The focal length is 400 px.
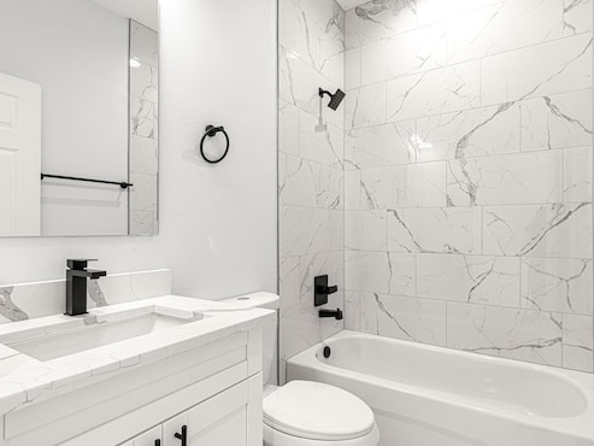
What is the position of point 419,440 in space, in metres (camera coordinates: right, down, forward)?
(0.58, 1.03, 1.87)

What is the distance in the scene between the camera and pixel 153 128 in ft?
4.99

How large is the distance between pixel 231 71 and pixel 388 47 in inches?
50.9

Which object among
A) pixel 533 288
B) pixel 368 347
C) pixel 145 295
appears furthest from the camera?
pixel 368 347

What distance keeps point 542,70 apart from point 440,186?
2.69 feet

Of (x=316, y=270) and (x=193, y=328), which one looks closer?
(x=193, y=328)

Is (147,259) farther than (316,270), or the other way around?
(316,270)

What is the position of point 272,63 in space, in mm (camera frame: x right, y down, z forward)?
(-129, -866, 2187)

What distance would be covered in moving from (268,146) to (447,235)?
4.00 ft

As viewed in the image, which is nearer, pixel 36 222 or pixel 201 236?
pixel 36 222

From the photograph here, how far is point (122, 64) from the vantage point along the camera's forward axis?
4.72ft

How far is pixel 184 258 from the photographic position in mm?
1664

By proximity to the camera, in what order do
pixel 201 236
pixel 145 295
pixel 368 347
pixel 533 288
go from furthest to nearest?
pixel 368 347 > pixel 533 288 > pixel 201 236 > pixel 145 295

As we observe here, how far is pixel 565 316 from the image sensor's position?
6.88 ft

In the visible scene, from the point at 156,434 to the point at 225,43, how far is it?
1.61 metres

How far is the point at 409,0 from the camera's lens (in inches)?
103

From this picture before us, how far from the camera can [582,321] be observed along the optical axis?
6.72ft

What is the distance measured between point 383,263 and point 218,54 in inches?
64.4

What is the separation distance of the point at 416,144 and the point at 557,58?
86cm

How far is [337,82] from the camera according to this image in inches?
111

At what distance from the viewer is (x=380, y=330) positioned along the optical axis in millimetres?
2699

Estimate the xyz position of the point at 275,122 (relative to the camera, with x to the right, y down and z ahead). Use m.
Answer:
(-0.12, -0.55, 2.19)

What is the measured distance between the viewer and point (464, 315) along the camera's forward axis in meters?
2.38
